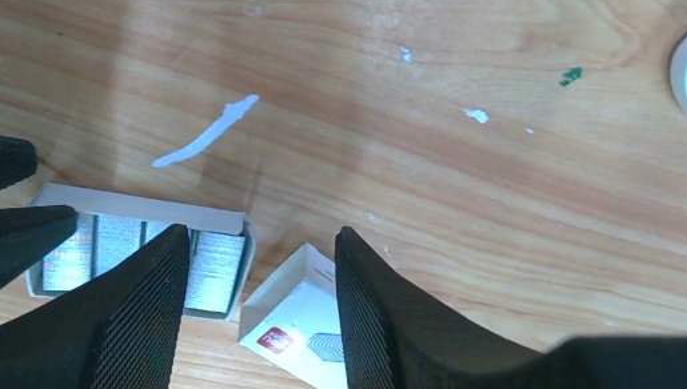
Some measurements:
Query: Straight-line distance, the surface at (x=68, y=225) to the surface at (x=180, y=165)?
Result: Around 1.3 inches.
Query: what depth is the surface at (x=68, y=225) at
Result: Maybe 5.3 inches.
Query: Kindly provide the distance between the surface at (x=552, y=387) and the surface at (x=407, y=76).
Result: That's roughly 4.6 inches.
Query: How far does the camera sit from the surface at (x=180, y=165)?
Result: Roughly 5.9 inches.
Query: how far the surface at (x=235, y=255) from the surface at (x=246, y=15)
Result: 2.5 inches or so.
